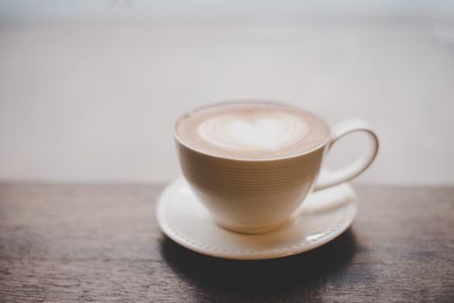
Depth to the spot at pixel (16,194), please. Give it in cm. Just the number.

47.8

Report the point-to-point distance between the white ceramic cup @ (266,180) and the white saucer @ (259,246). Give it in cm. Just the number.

4.8

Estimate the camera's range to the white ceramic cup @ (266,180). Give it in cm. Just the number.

37.7

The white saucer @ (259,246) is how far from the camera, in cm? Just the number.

39.9

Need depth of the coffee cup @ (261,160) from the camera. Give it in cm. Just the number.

37.1

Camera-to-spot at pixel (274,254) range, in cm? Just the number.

38.6

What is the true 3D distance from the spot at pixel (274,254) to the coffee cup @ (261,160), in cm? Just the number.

6.0

